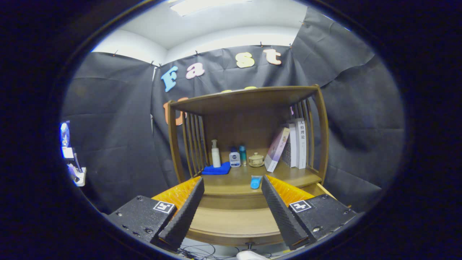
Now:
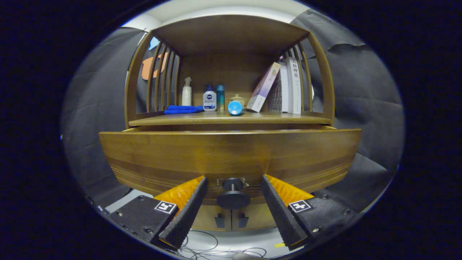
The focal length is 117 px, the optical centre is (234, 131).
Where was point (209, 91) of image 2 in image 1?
[233, 152]
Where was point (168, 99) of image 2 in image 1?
[200, 156]
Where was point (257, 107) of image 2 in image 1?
[272, 169]
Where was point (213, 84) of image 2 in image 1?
[236, 145]
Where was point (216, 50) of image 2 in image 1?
[233, 110]
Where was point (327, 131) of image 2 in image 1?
hidden
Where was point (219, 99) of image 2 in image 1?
[242, 156]
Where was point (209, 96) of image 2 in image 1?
[234, 157]
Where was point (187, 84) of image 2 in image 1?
[214, 145]
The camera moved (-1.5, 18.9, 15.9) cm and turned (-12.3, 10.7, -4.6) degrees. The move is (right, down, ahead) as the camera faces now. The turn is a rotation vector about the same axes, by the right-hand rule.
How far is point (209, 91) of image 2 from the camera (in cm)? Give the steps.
Match in image 1: (233, 152)
Lens distortion: too large to triangulate
Estimated depth ~ 47.8 cm
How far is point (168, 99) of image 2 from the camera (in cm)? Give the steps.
Match in image 1: (200, 156)
Lens distortion: too large to triangulate
Estimated depth ~ 41.9 cm
